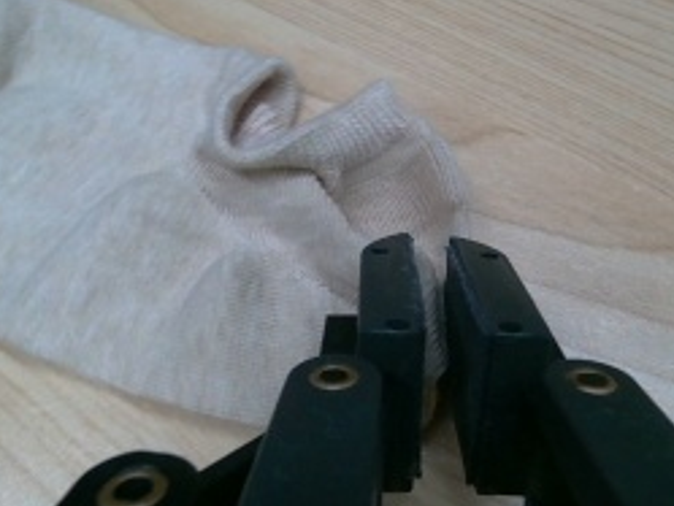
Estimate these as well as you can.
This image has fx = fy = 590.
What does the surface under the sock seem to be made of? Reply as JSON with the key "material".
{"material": "wood or wood-effect laminate"}
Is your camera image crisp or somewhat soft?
Somewhat soft
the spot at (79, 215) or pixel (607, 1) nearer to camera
the spot at (79, 215)
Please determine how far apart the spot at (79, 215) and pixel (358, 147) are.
5.4 centimetres
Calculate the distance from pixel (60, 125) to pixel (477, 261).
9.6 centimetres
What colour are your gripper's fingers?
Black
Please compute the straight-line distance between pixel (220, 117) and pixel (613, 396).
9.1 centimetres
